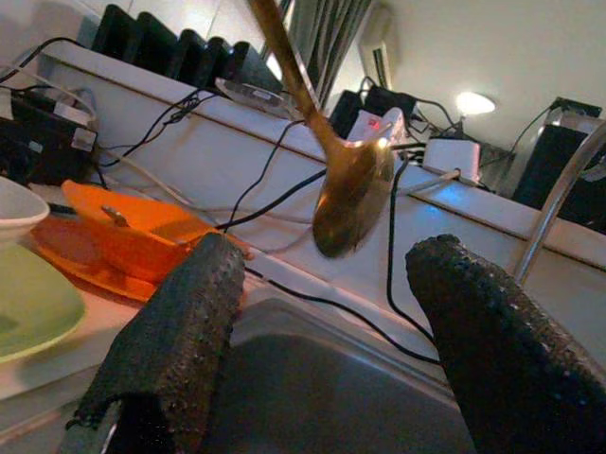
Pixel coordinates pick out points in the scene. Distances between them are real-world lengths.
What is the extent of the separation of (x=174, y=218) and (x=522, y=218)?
41.8 cm

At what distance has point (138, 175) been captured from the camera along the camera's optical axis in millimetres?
618

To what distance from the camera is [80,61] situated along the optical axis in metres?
0.666

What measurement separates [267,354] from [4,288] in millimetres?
231

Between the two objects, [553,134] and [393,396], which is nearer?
[393,396]

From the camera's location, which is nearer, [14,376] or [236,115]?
[14,376]

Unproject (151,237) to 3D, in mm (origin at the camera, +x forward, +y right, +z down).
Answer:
(319, -128, 12)

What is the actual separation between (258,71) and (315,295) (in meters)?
0.408

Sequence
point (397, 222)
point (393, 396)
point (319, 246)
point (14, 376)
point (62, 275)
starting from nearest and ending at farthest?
point (319, 246)
point (14, 376)
point (62, 275)
point (393, 396)
point (397, 222)

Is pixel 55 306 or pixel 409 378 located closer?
pixel 55 306

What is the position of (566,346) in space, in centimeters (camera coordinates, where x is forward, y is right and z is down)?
(6.0, 4.2, 2.0)

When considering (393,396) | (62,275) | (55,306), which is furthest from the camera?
(393,396)

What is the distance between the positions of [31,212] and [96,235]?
0.319 feet

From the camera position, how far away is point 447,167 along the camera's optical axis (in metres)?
0.452

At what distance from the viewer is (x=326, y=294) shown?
0.522 metres

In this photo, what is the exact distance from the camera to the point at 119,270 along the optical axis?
360 mm

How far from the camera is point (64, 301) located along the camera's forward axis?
24.8 cm

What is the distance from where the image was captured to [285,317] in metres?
0.442

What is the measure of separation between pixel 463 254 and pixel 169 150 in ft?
1.924

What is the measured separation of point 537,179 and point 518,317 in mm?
548

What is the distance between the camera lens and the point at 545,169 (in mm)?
519

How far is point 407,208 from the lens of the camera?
0.486 meters

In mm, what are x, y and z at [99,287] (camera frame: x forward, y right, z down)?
(323, -173, 54)
